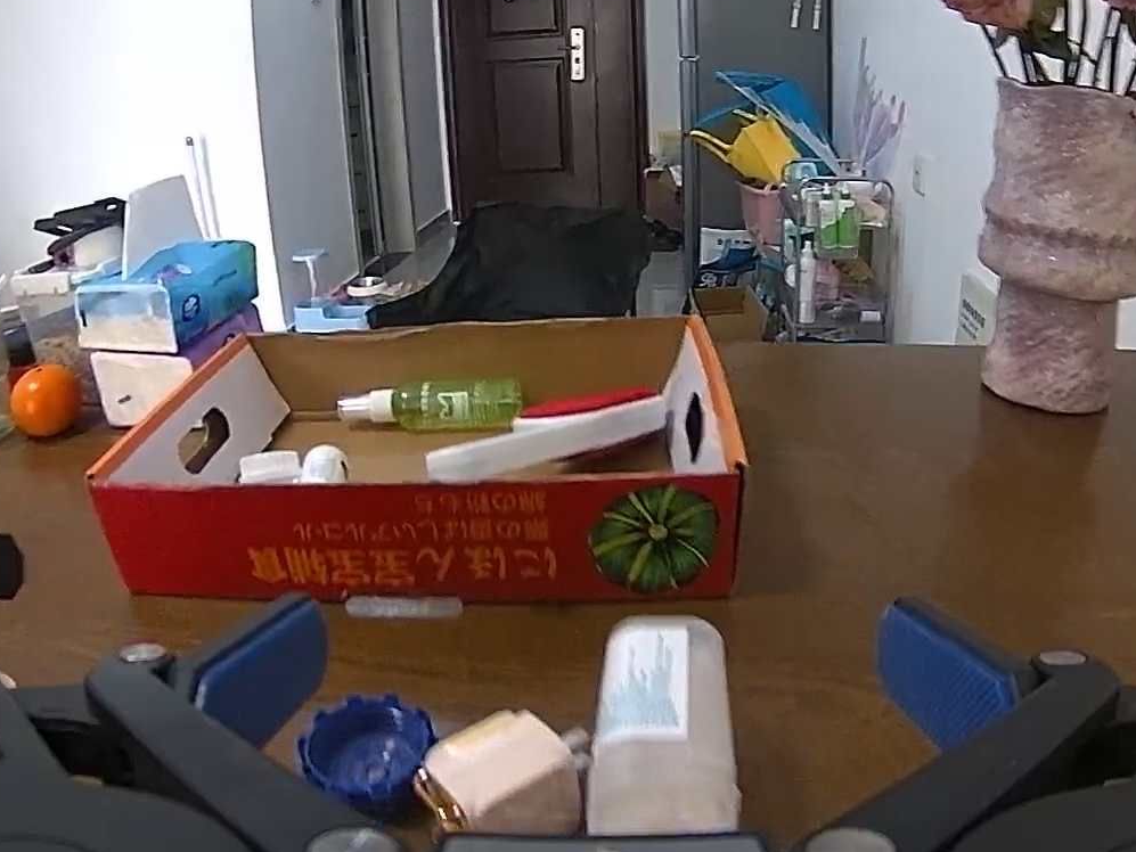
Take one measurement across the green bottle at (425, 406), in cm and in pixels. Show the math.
Real span ≈ 13.3 cm
Edges: (338, 410), (523, 403)
Span in pixels = √((523 - 338)² + (410 - 403)²) = 185 px
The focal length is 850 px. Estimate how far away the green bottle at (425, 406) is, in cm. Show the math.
Distance from the camera = focal length · real span / span in pixels = 850 · 13.3 / 185 = 61.1 cm
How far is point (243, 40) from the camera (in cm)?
254.2
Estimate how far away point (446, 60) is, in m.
4.625
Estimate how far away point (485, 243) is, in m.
1.945
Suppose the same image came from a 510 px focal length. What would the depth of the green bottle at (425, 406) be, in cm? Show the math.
Distance from the camera = focal length · real span / span in pixels = 510 · 13.3 / 185 = 36.7 cm
